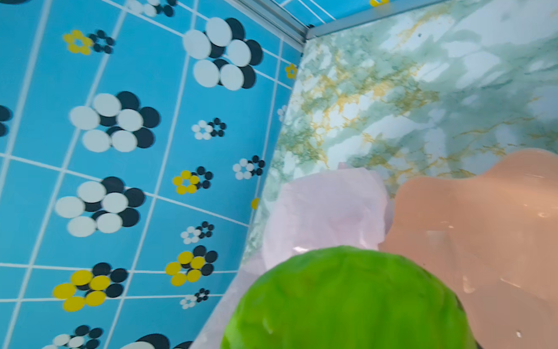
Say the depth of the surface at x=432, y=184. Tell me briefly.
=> The camera is 21.5 cm from the surface at x=432, y=184.
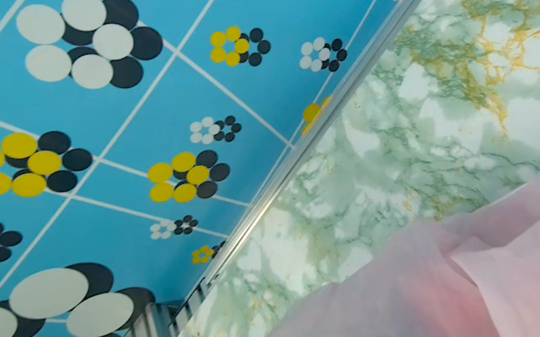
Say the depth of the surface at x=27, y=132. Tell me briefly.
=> The camera is 49.2 cm from the surface at x=27, y=132.
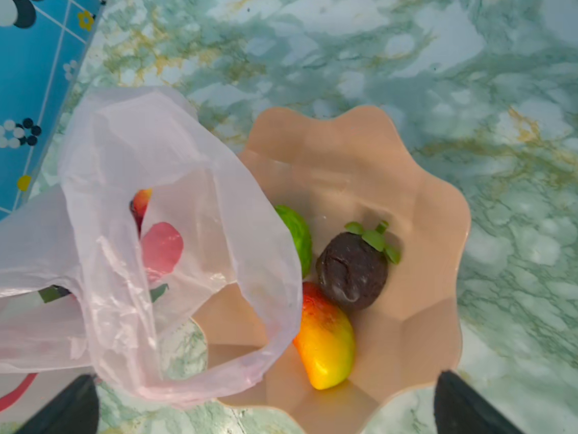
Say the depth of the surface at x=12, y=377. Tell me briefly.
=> The camera is 22.1 cm from the surface at x=12, y=377.
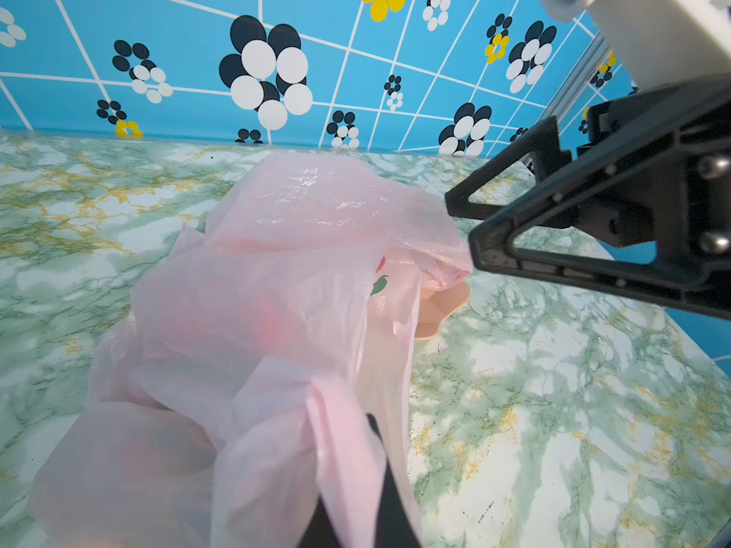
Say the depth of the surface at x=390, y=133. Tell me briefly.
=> The camera is 69.2 cm from the surface at x=390, y=133.
